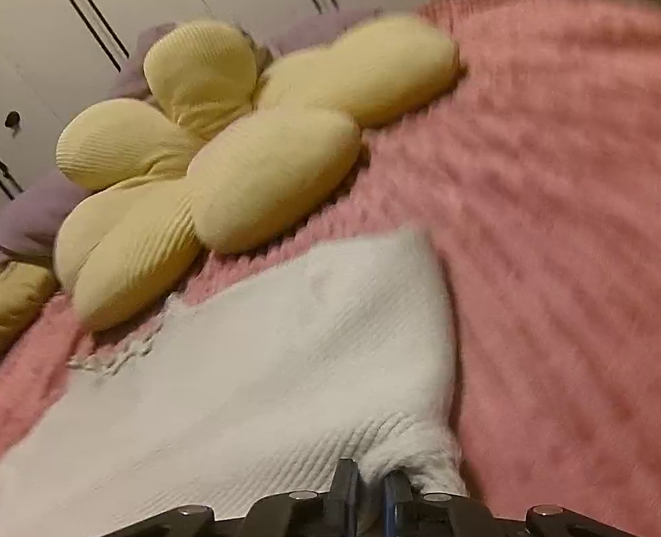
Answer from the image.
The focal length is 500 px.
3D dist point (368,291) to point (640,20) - 37 cm
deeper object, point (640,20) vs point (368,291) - point (640,20)
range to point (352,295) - 23 cm
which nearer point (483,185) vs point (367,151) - point (483,185)
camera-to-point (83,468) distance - 26 cm
